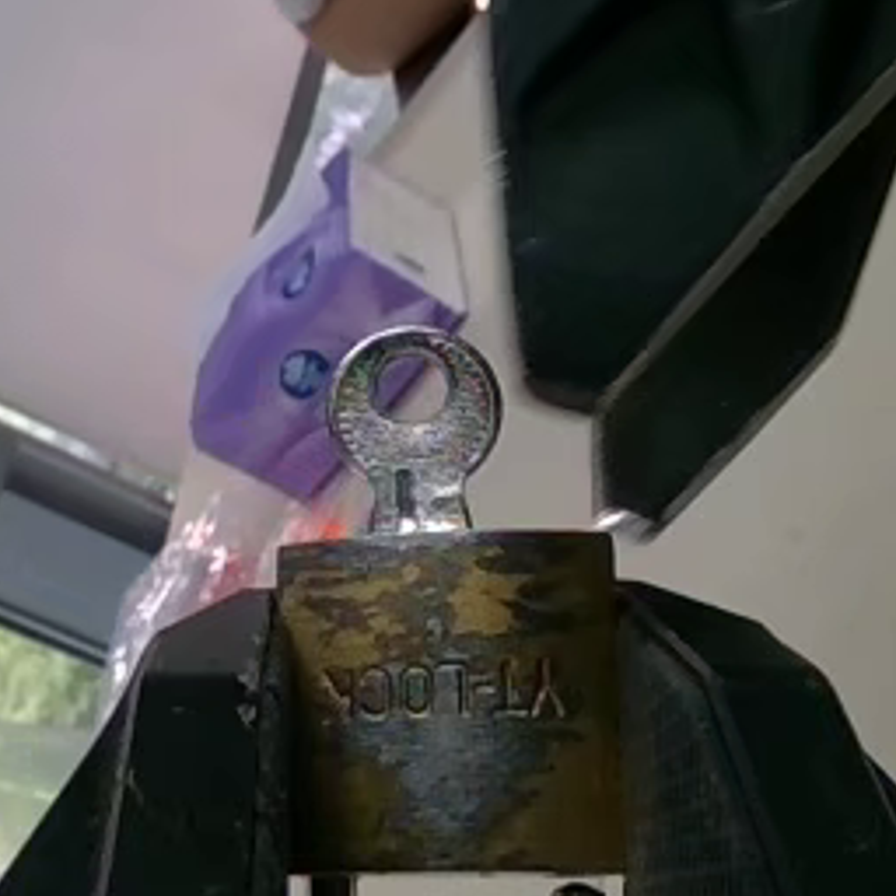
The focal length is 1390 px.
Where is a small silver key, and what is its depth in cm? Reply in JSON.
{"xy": [407, 428], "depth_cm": 10.2}
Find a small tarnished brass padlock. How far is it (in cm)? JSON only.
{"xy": [446, 719], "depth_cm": 9.3}
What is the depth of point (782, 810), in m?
0.067
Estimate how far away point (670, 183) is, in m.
0.084
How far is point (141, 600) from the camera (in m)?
0.766
